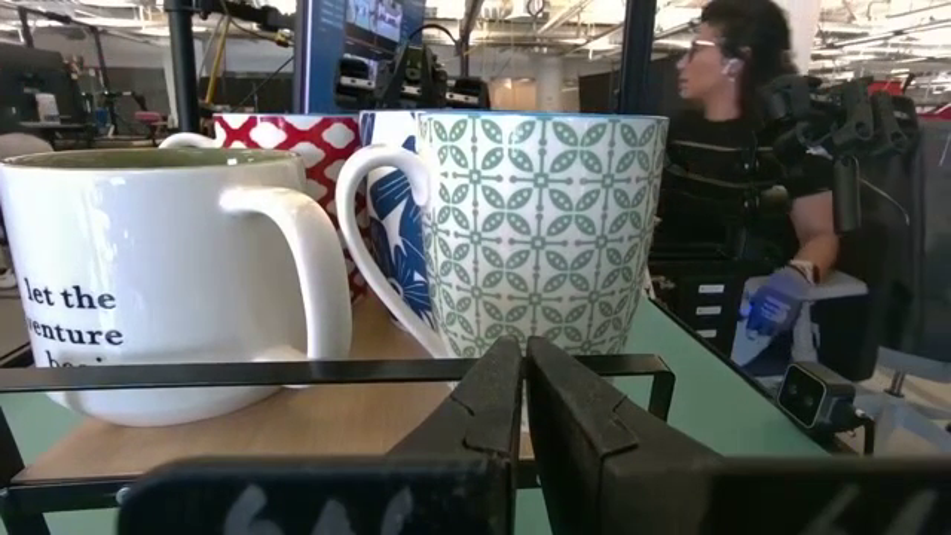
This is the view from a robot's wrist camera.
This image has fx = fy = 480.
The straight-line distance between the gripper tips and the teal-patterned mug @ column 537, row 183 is 2.0 in.
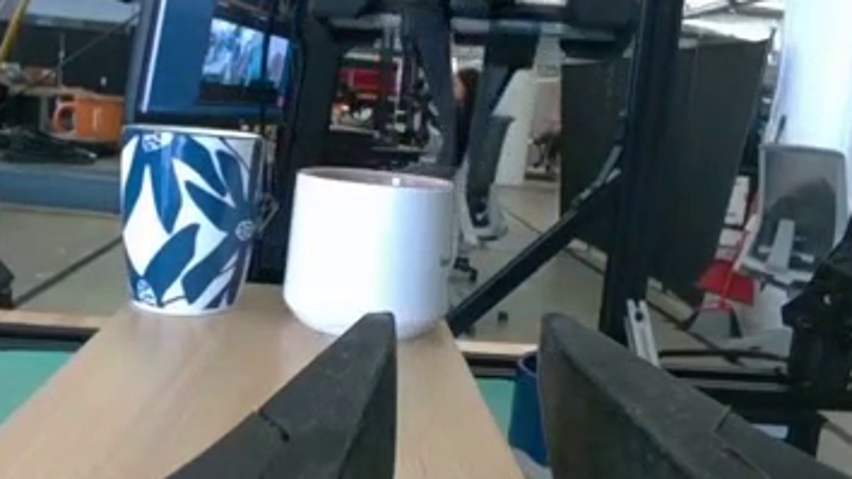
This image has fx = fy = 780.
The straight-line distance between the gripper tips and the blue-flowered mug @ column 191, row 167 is 13.8 in.
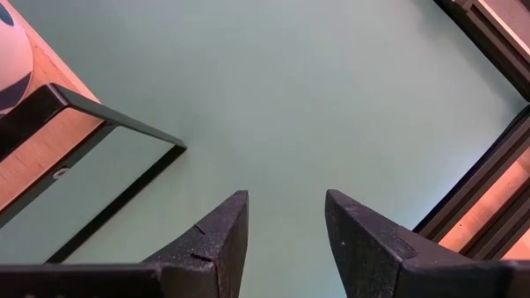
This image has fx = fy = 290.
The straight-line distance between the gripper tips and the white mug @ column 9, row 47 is 5.2 in.
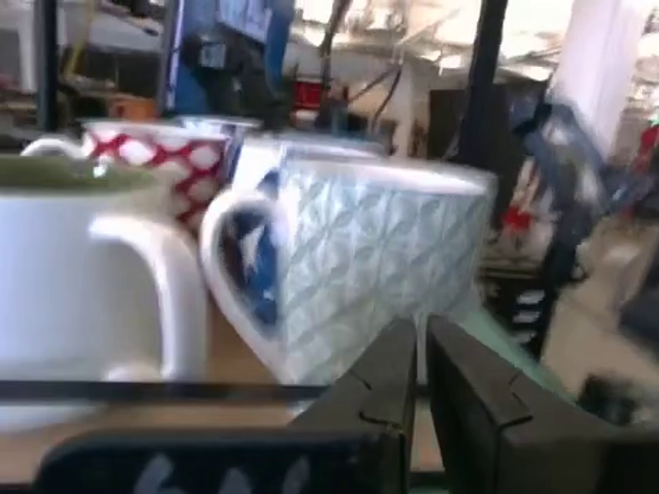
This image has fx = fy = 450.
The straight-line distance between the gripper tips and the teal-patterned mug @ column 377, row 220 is 1.9 in.
